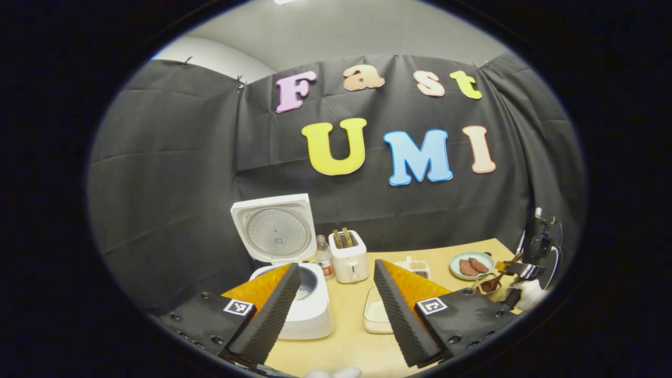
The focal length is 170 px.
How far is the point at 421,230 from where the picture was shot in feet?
2.858

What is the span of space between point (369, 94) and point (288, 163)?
69.4 centimetres

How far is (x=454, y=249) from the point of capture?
702 millimetres

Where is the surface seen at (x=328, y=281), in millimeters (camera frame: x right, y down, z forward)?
(-38, 453, 647)

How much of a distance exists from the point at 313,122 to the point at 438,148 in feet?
2.469

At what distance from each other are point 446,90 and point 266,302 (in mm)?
1276

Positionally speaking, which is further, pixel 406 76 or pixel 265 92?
pixel 265 92

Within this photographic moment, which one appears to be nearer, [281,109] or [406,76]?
[406,76]

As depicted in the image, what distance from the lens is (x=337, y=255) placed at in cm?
60.2

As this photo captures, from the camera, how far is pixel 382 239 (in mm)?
924

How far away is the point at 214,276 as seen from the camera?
0.686 m

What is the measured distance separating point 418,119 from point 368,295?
40.12 inches

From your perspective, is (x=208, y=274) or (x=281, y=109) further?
(x=281, y=109)

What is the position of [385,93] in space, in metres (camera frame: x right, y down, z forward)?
(0.289, -0.667, 0.813)

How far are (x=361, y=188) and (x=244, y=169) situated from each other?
31.46 inches

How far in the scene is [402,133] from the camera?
83.1cm

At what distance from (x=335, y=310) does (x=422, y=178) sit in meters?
0.833

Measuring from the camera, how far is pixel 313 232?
54.1 cm

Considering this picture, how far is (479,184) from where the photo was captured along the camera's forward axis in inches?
29.17

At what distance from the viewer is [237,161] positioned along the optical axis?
1.041 meters

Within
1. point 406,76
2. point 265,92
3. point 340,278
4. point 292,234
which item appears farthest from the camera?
point 265,92

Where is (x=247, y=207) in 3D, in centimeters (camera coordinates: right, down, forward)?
(-27.7, 5.7, 46.2)

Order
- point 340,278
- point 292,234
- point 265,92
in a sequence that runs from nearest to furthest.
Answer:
point 292,234
point 340,278
point 265,92
